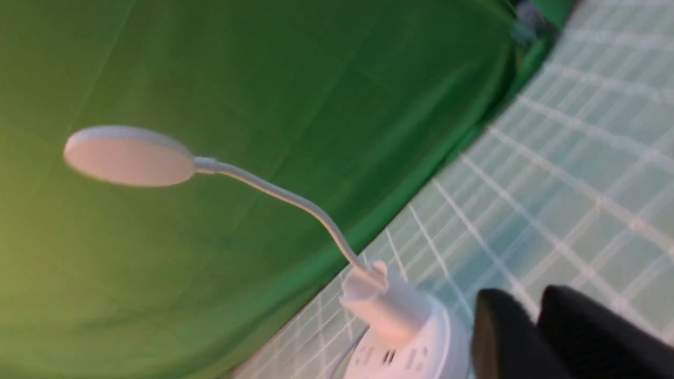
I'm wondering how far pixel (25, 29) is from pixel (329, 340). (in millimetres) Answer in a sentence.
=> The estimated distance from pixel (25, 29) to pixel (329, 340) is 517 mm.
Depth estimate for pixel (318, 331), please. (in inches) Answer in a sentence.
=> From the viewpoint of this photo, pixel (318, 331) is 25.6 in away.
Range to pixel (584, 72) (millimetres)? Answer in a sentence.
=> The camera is separated from pixel (584, 72) by 513 mm.
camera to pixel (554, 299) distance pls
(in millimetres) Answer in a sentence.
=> Looking through the camera, pixel (554, 299) is about 112 mm away.
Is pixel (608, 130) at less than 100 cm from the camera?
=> Yes
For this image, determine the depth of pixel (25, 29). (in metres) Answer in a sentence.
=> In camera coordinates, pixel (25, 29) has a depth of 0.557 m.
